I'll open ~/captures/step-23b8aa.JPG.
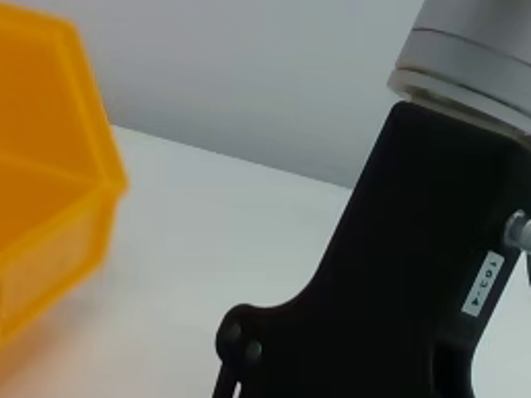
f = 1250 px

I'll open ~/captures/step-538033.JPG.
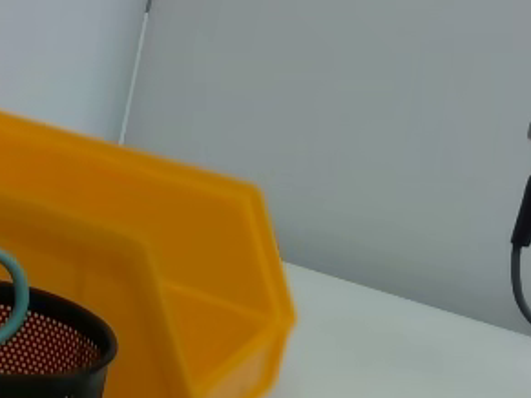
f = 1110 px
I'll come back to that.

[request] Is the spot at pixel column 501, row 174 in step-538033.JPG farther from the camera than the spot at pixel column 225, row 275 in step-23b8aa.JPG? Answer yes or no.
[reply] Yes
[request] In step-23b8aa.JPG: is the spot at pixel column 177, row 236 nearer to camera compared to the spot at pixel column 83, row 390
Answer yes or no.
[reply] No
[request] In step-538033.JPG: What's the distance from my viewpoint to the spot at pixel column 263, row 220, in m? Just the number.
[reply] 0.561
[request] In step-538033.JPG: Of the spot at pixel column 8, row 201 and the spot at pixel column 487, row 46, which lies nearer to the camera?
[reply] spot at pixel column 8, row 201
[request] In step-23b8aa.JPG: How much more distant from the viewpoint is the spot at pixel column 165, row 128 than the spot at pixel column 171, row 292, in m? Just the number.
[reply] 0.307
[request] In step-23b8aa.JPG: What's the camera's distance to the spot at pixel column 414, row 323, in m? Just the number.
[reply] 0.306
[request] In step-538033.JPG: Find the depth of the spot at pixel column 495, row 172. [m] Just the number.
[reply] 0.877
